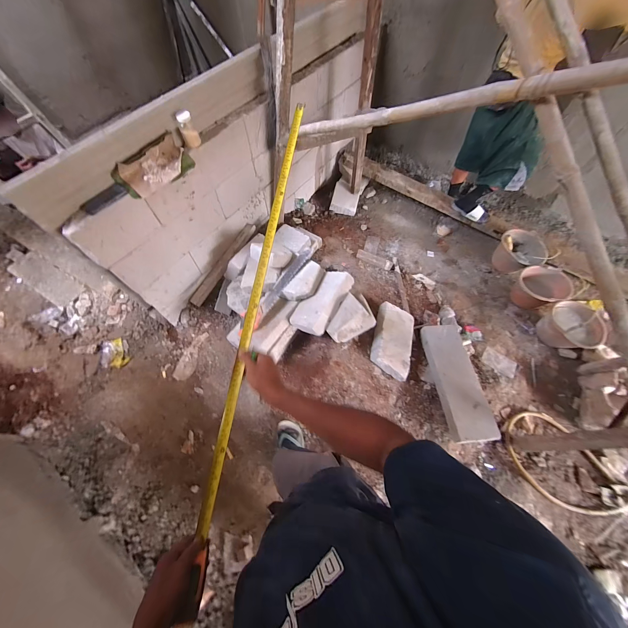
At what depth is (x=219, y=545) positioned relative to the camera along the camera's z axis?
1.08 metres

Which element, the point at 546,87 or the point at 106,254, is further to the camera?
the point at 106,254

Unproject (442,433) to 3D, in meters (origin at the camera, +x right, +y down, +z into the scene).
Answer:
(0.627, 0.585, 1.293)

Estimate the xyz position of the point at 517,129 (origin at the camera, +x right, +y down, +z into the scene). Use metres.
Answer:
(1.057, -0.956, 1.374)

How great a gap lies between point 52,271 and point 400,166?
8.985 feet

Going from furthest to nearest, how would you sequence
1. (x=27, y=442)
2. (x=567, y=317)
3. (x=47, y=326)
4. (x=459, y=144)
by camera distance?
(x=459, y=144) → (x=47, y=326) → (x=567, y=317) → (x=27, y=442)

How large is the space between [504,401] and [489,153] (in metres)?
1.40

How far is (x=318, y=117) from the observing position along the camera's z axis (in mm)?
1659

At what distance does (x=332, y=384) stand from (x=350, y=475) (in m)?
0.71

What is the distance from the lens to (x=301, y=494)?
1.917ft

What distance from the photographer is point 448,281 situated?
1741mm

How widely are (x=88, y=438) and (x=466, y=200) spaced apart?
2.59 meters

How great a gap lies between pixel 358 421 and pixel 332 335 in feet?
2.48

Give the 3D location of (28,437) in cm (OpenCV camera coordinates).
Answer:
(-130.1, 56.2, 120.5)

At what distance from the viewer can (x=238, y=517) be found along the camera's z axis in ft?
3.72

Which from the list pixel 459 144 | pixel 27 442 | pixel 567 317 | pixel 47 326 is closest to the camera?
pixel 27 442

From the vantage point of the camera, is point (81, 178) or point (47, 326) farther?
point (47, 326)

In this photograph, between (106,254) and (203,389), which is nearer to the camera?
(106,254)

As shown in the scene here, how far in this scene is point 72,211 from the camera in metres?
0.94

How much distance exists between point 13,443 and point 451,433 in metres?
1.94

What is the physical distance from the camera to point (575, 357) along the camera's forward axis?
1558 mm

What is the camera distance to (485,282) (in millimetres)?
1776

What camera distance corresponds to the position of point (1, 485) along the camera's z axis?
1.02m
